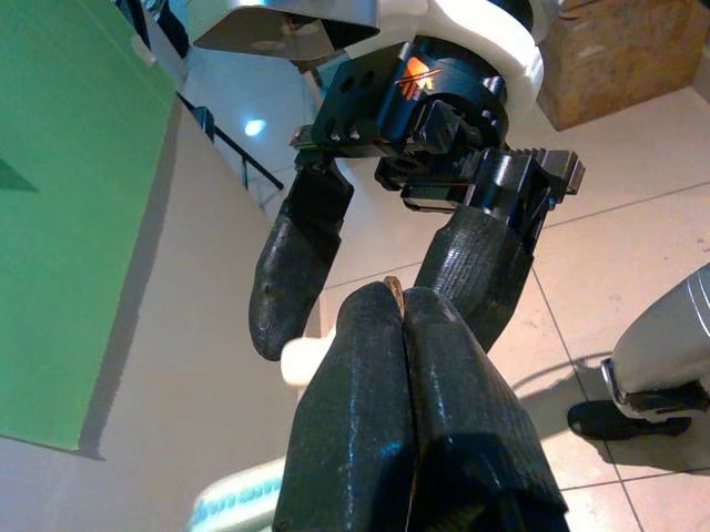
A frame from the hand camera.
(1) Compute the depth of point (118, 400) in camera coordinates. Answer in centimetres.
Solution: That's 47.1 centimetres.
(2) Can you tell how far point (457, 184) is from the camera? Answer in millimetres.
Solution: Depth: 137 millimetres.
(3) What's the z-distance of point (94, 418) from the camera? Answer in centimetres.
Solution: 43.8 centimetres.
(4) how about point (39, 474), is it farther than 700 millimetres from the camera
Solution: Nope.
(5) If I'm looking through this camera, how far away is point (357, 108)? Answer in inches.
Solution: I'd estimate 5.3 inches.
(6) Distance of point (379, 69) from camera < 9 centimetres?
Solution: Nope.
